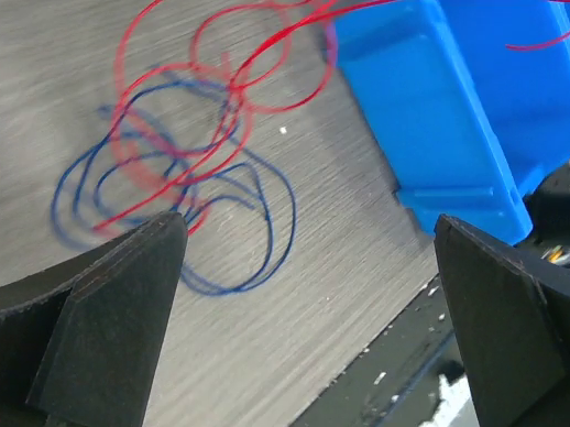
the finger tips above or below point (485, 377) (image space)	above
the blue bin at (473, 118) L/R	right
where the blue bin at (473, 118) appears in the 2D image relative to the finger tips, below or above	above
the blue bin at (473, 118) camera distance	0.277 m
